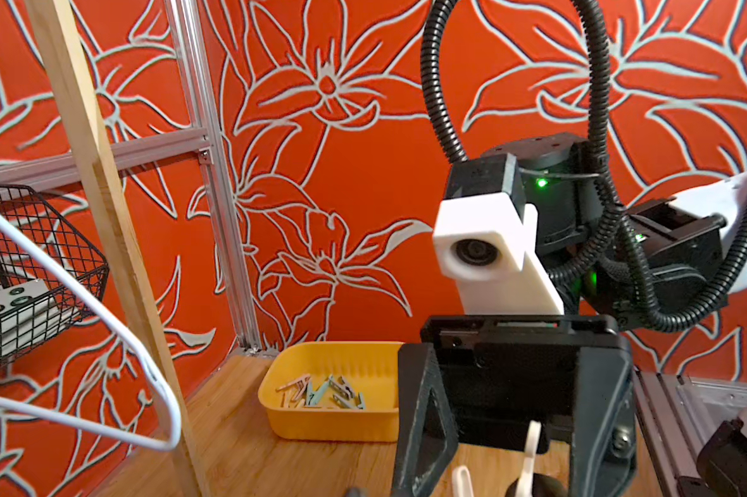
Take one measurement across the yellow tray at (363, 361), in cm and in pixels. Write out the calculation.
Physical size ≈ 16.7 cm
Opposite edges: (328, 440), (330, 341)
Size in pixels = √((330 - 328)² + (440 - 341)²) = 99 px
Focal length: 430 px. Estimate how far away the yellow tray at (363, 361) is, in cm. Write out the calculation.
Distance from the camera = focal length × physical size / size in pixels = 430 × 16.7 / 99 = 72.5 cm
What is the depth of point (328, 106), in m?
0.709
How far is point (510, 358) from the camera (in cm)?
21.3
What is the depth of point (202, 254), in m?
0.803
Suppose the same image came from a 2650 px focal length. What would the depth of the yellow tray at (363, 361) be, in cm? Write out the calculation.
Distance from the camera = focal length × physical size / size in pixels = 2650 × 16.7 / 99 = 447.0 cm
